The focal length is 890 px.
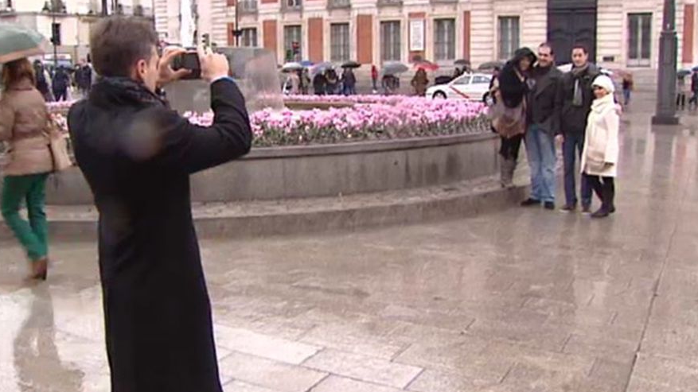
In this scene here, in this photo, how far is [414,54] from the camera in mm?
50079

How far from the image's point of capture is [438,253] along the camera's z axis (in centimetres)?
737

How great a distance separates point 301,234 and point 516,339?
127 inches

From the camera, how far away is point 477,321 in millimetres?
5482

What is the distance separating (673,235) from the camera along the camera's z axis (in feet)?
26.9

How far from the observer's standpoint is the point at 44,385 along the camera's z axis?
175 inches

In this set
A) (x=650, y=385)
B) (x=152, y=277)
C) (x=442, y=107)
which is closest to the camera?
(x=152, y=277)

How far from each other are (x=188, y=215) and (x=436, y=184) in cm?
711

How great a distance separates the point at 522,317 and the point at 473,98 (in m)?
30.3

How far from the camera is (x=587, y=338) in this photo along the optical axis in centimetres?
516

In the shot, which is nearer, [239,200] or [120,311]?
[120,311]

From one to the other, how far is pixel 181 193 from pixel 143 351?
1.67 feet

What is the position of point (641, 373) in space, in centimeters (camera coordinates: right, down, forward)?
(151, 91, 459)

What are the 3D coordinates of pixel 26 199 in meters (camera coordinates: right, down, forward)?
(-2.39, 0.02, 6.58)

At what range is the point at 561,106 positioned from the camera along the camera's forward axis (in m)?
9.24

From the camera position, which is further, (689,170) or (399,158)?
(689,170)

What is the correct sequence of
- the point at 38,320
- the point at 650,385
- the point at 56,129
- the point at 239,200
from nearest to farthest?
1. the point at 650,385
2. the point at 38,320
3. the point at 56,129
4. the point at 239,200

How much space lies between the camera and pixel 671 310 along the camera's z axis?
5771 millimetres

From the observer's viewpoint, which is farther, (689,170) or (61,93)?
(61,93)

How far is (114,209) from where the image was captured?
111 inches

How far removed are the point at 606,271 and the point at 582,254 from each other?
599 millimetres

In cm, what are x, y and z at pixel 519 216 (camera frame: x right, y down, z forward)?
(173, 21, 907)

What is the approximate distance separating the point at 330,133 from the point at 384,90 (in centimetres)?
3583
